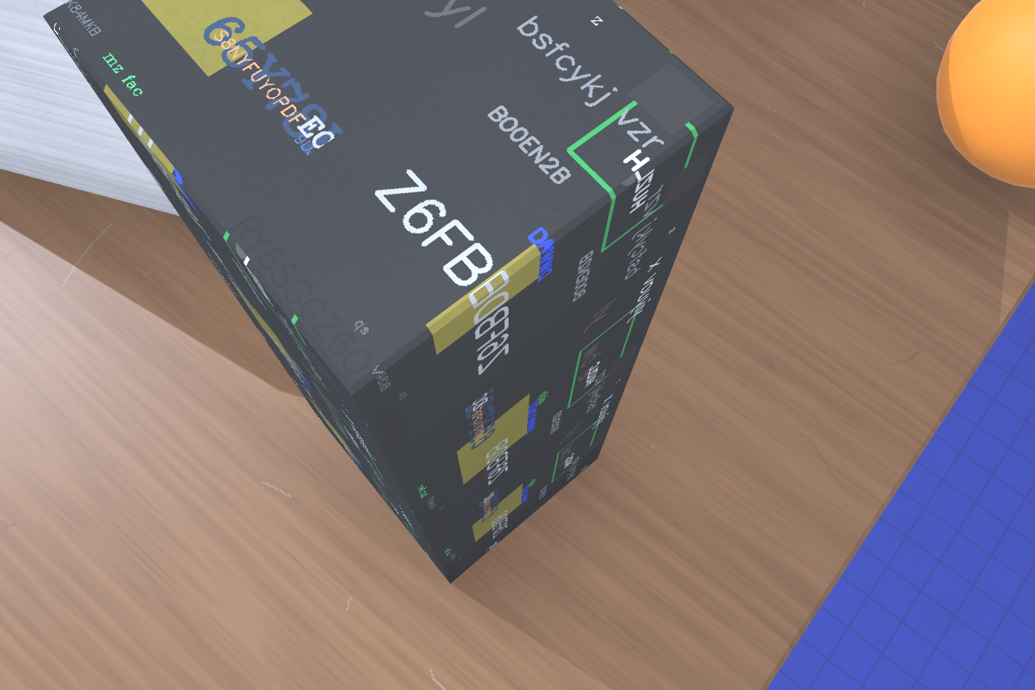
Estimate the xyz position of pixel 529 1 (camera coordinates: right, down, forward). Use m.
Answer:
(0.002, -0.050, 0.124)

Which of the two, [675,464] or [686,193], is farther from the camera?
[675,464]

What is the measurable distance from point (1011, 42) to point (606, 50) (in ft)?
0.785

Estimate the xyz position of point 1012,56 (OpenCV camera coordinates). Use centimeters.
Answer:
(16.8, -9.8, 29.2)

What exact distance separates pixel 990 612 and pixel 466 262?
1235 mm

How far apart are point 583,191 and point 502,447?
81 mm

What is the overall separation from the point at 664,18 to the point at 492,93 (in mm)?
284

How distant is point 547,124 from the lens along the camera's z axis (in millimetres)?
116

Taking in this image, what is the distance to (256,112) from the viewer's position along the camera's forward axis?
11.7 cm

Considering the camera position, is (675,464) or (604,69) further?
(675,464)

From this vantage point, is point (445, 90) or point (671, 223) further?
point (671, 223)

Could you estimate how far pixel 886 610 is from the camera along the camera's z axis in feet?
3.655

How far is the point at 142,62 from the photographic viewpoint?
12.0 cm

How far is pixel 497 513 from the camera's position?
0.241m

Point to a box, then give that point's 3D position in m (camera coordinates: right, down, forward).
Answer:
(424, 217), at (-0.012, -0.016, 0.111)

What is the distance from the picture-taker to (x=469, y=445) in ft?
0.525

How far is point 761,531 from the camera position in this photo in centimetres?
29.0

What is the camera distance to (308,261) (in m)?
0.108
